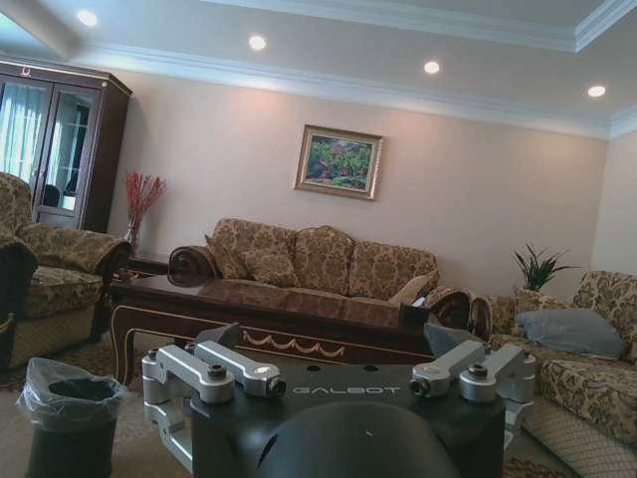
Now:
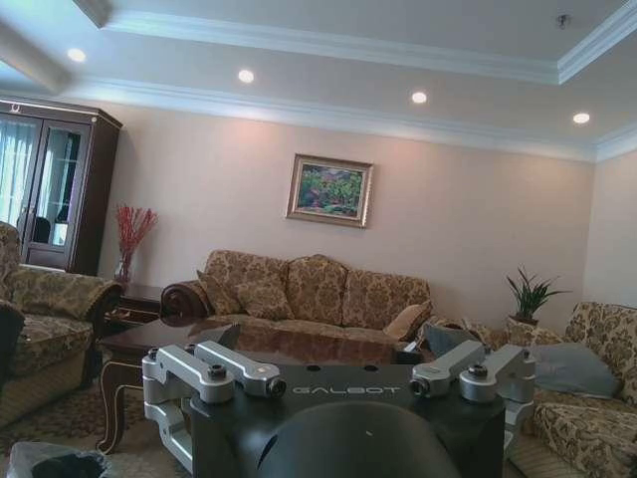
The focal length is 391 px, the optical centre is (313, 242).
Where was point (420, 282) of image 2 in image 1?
[427, 254]
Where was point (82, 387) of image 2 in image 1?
[91, 341]
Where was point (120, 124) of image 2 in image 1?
[130, 91]
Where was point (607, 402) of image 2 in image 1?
[614, 363]
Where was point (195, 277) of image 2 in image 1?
[203, 242]
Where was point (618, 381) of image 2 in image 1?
[626, 344]
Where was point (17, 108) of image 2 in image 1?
[28, 71]
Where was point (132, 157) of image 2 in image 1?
[142, 125]
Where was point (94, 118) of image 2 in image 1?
[104, 82]
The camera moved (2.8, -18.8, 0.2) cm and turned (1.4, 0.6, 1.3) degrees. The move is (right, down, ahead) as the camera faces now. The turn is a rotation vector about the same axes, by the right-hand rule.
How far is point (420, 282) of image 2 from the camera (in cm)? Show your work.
Match in image 1: (427, 254)
Lens distortion: small
Without the rotation = (427, 254) rotated by (-1.4, -0.6, -1.3) degrees = (423, 261)
Disparity in y = 261 − 282 = -21 px
Pixels from centre = 261 − 242 = 19 px
Depth = (focal length × move down − pixels from centre × move ahead) ÷ disparity = (391 × (-18.8) − 19 × 0.2) ÷ (-21) = (-7350.8 − 3.8) ÷ (-21) = -7354.6 ÷ (-21) = 350.2 cm
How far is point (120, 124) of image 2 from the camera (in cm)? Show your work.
Match in image 1: (130, 91)
Lens distortion: small
Without the rotation = (130, 91) rotated by (-1.4, -0.6, -1.3) degrees = (123, 105)
Disparity in y = 105 − 124 = -19 px
Pixels from centre = 105 − 242 = -137 px
Depth = (focal length × move down − pixels from centre × move ahead) ÷ disparity = (391 × (-18.8) − (-137) × 0.2) ÷ (-19) = (-7350.8 − (-27.4)) ÷ (-19) = -7323.4 ÷ (-19) = 385.4 cm
